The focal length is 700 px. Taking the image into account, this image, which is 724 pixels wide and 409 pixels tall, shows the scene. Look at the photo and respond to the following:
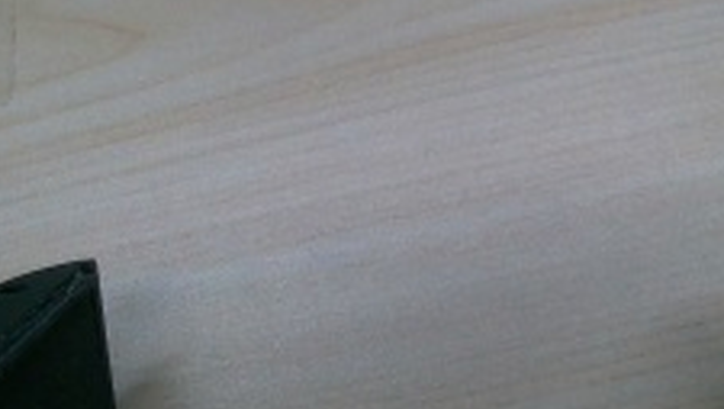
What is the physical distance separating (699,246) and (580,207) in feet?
0.063

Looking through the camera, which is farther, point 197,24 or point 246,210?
point 197,24

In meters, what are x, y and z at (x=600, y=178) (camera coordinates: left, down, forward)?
(-0.039, -0.004, 0.114)

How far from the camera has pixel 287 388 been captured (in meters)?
0.098

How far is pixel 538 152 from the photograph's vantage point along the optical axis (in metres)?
0.117

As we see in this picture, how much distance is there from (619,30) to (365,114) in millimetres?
50

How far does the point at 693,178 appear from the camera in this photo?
0.113m

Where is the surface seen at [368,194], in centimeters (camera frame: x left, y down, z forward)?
(-0.1, -0.1, 11.4)

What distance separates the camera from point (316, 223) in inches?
4.39

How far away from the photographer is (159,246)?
111 millimetres

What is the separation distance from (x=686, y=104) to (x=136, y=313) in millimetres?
98

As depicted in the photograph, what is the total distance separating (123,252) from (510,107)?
0.068m

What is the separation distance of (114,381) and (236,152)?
0.136ft

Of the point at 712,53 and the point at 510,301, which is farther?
the point at 712,53

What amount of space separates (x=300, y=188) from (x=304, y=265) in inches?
0.55

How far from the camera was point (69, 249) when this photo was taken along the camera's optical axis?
0.111 meters

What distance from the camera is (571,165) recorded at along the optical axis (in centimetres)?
11.5

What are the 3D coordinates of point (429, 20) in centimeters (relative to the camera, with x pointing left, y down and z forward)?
(-1.3, -3.4, 13.2)

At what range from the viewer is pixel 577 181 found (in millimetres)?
114

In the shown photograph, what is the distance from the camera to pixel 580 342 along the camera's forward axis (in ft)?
0.329
